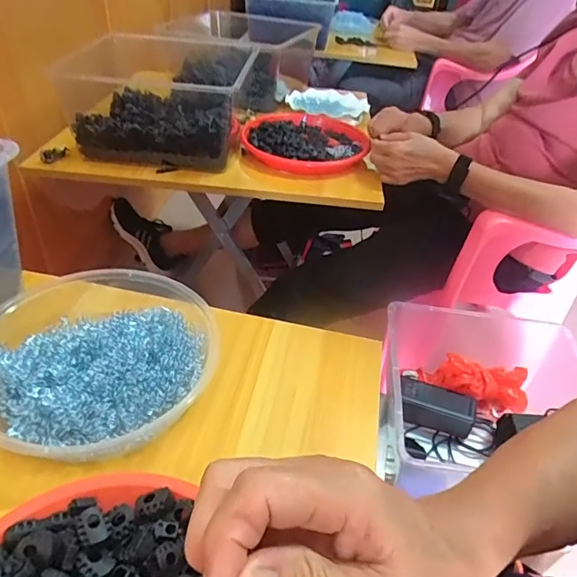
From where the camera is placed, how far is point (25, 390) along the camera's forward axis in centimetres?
33.3

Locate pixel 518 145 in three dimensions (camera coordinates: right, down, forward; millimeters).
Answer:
(407, -252, 820)

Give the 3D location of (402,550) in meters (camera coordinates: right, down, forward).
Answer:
(0.044, 0.102, 0.180)

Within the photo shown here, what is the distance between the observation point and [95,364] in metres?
0.355

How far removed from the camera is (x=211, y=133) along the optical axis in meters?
0.745

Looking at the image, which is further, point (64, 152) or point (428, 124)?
point (428, 124)

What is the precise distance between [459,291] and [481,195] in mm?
187

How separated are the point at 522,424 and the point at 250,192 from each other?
1.786 feet

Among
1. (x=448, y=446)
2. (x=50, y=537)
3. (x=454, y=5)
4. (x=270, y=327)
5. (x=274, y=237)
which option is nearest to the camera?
(x=50, y=537)

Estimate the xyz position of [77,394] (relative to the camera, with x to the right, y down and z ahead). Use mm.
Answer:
(-154, 77, 338)

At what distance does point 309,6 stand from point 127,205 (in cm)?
97.6

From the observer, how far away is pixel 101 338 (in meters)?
0.366

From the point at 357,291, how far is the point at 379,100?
0.971 m

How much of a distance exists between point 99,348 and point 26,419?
6.9cm

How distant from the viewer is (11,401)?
1.090ft

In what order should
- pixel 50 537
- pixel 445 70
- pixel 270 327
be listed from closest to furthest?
pixel 50 537 → pixel 270 327 → pixel 445 70

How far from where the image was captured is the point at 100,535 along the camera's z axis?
0.846ft

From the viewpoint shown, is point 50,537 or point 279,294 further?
point 279,294

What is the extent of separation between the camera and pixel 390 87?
1.537m

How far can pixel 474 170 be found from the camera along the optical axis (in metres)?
0.703

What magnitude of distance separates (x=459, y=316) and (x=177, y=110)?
655 mm

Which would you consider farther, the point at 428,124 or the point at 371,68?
the point at 371,68

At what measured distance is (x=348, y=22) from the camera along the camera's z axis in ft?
6.038
